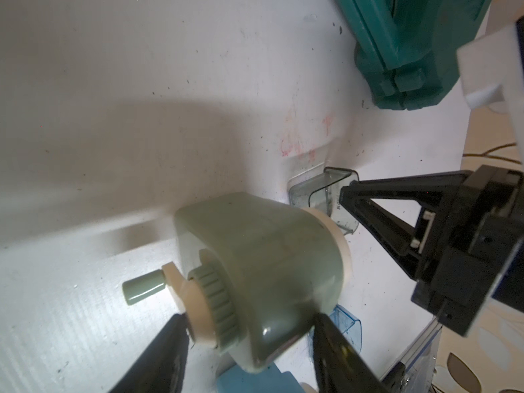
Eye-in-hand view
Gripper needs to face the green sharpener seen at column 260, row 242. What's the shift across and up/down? 0.4 cm right, 3.2 cm up
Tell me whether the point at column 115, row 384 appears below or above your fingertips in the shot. below
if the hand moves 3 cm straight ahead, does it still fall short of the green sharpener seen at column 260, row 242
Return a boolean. false
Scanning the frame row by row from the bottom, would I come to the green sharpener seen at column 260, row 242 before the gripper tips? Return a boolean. false
